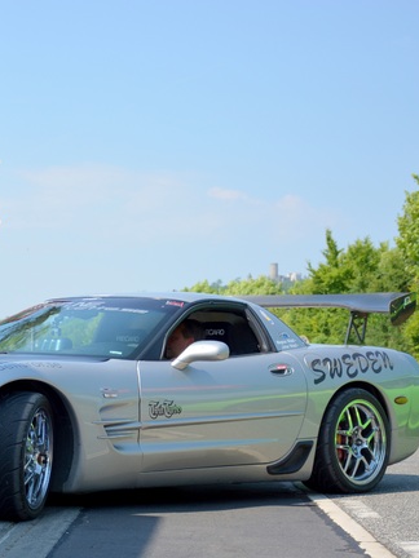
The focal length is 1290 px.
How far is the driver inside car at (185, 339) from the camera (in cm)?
768.0
